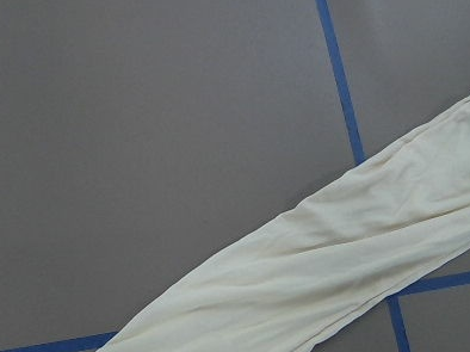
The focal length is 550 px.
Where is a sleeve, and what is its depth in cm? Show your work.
Location: (249, 313)
Endpoints: (325, 187), (401, 289)
Apparent size = √((401 − 325)² + (289 − 187)²) = 127 px
Actual size ≈ 10.4 cm
Depth = focal length × actual size ÷ apparent size = 550 × 10.4 ÷ 127 = 45.0 cm
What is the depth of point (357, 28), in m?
0.510
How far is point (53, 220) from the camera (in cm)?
43.0
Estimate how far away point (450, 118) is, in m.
0.492
